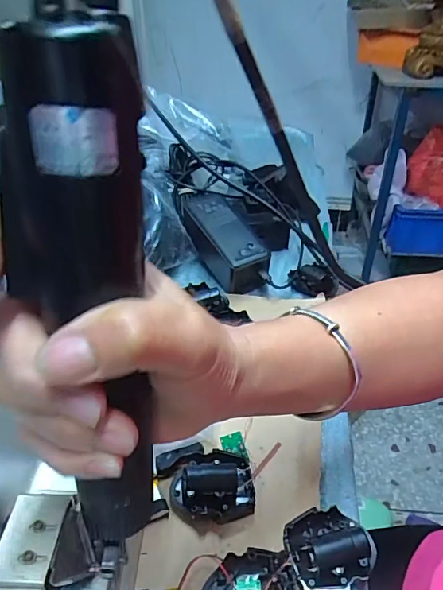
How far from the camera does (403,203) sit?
153.1 centimetres

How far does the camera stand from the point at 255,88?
22.2cm

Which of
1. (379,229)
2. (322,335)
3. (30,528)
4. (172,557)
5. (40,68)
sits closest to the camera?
(40,68)

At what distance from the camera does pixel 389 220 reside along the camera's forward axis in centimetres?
152.6

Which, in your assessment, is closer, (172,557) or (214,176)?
(172,557)

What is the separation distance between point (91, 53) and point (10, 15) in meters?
2.529

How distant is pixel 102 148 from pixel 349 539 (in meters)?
0.273

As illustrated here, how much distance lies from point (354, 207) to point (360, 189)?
102 millimetres

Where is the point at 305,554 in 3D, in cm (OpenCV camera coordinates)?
(5.5, 17.0, 28.3)

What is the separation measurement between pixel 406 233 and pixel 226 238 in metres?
1.132

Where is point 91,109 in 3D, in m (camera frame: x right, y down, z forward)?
(-0.034, -0.048, 0.131)

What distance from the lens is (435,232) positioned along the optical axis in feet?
4.854

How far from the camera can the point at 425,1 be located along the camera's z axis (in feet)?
4.062

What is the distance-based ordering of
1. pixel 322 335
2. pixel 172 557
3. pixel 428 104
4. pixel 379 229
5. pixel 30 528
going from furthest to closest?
1. pixel 379 229
2. pixel 428 104
3. pixel 172 557
4. pixel 322 335
5. pixel 30 528

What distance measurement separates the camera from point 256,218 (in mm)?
599

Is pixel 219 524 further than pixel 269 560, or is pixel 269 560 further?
pixel 219 524

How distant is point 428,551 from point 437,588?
102mm

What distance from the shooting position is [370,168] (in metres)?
1.720

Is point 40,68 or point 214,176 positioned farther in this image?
point 214,176

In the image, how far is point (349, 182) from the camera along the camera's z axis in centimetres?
203.7

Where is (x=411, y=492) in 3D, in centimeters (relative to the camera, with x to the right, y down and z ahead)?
(47.5, 49.3, 108.4)

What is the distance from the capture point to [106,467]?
0.563ft

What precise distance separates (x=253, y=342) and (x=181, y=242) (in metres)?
0.352
